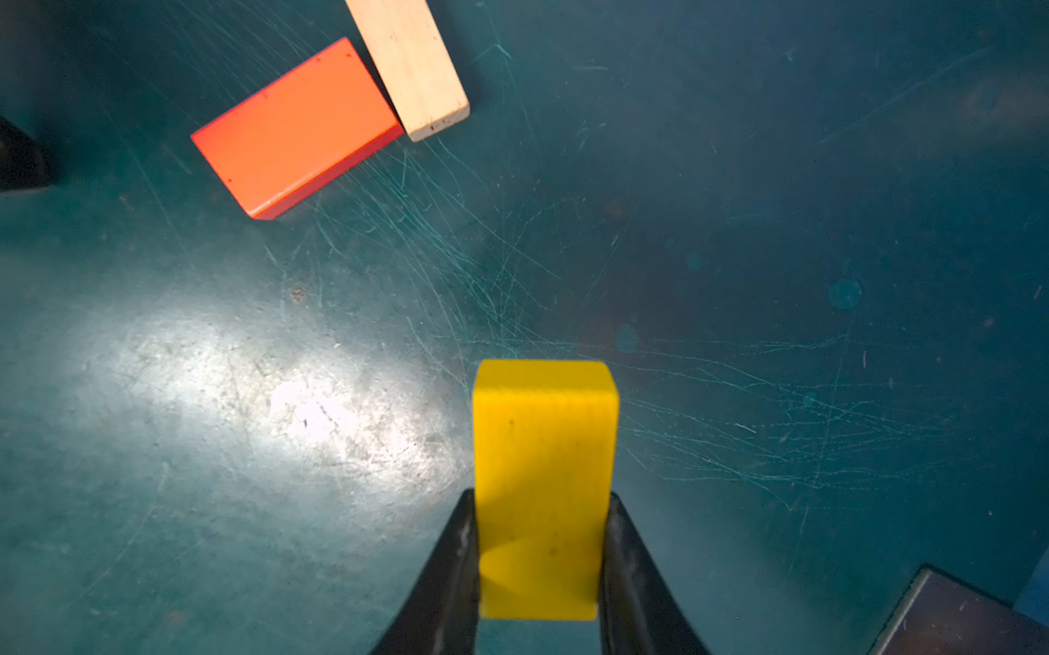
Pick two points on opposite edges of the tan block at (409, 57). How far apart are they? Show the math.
Actual size: about 2.5 cm
Endpoints: (378, 72), (443, 42)
Apparent size = sqrt((443 - 378)^2 + (72 - 42)^2) = 72 px
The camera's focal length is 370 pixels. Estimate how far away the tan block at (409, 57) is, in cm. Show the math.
Depth = focal length * actual size / apparent size = 370 * 2.5 / 72 = 12.8 cm
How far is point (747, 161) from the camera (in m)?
0.171
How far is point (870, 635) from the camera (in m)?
0.229
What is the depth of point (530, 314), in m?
0.164
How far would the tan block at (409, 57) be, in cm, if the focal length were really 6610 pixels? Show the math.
Depth = focal length * actual size / apparent size = 6610 * 2.5 / 72 = 229.5 cm
